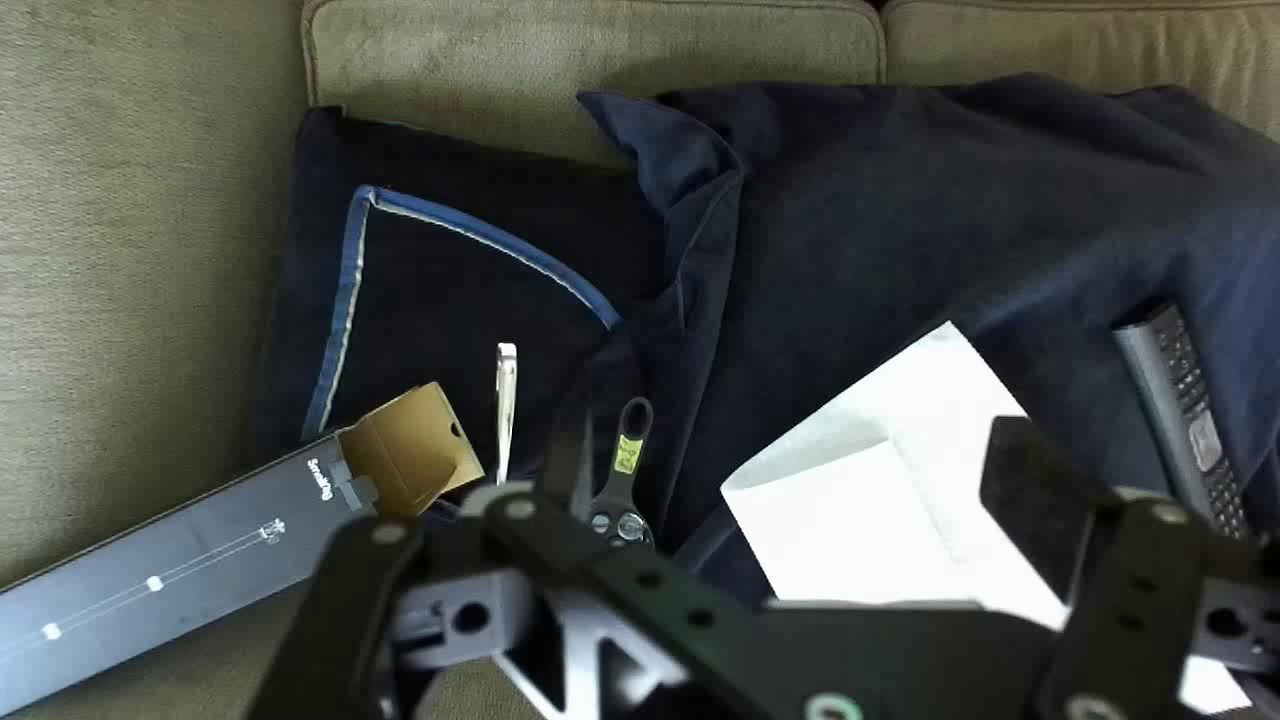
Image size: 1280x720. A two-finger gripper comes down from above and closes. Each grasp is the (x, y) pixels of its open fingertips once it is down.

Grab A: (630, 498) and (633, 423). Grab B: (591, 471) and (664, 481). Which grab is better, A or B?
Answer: B

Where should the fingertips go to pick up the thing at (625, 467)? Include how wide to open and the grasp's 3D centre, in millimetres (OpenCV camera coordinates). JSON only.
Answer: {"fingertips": [[607, 453], [656, 467]], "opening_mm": 40, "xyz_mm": [-10, 76, 570]}

